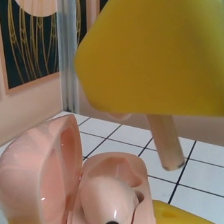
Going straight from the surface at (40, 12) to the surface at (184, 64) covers 0.747 m.
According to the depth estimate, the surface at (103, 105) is 0.063 m from the camera.
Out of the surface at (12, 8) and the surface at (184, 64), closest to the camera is the surface at (184, 64).
